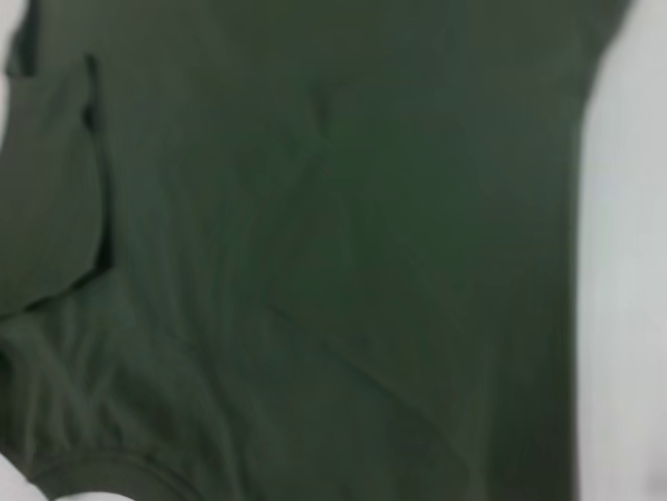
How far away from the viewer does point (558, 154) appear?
263 millimetres

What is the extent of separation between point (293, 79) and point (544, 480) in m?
0.242

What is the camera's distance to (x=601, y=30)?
264mm

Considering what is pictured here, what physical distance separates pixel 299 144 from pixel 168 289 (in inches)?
4.79

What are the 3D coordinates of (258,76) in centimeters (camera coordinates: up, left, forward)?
(10.4, 4.8, 37.7)

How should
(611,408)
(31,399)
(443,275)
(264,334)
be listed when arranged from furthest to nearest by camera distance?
(31,399), (264,334), (443,275), (611,408)

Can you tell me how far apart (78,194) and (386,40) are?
0.260 m

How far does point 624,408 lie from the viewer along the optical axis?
232 millimetres

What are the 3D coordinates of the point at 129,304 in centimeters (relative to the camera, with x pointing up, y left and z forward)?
(-3.3, 13.3, 40.1)

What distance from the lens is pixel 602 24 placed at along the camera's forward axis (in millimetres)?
264

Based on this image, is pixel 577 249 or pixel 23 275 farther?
pixel 23 275

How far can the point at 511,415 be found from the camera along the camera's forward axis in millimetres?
254

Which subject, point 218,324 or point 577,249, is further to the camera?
point 218,324

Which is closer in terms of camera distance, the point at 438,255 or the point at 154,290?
the point at 438,255

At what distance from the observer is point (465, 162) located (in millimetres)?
285

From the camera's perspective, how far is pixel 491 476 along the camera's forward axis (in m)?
0.254

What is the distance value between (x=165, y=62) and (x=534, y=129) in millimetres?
273

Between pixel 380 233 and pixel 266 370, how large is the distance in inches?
3.73

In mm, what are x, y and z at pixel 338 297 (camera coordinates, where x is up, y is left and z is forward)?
(-23, 1, 311)

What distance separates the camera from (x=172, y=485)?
35.0 cm

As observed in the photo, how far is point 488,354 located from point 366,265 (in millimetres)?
74

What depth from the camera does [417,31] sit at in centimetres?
31.6

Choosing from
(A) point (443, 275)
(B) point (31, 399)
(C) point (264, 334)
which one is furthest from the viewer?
(B) point (31, 399)
